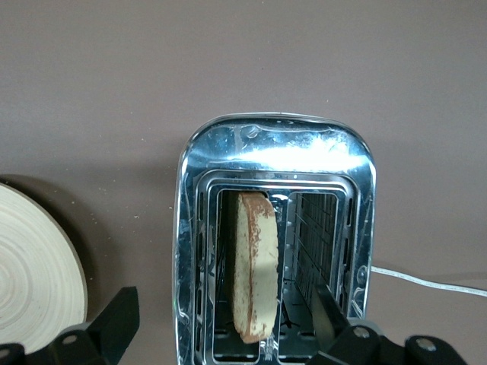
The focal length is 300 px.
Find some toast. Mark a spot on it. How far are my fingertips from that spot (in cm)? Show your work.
Where the fingertips would meet: at (225, 290), depth ≈ 16.4 cm
Toast: at (255, 266), depth ≈ 17.8 cm
Forward = object depth - fingertip depth = 17.8 - 16.4 = 1.4 cm
Right of the fingertips ≈ 1.7 cm
Down from the fingertips ≈ -1.0 cm
Total distance = sqrt(forward^2 + right^2 + down^2) = sqrt(1.4^2 + 1.7^2 + (-1.0)^2) = 2.4 cm
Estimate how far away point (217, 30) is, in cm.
36.9
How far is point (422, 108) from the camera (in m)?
0.39
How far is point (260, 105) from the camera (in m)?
0.38
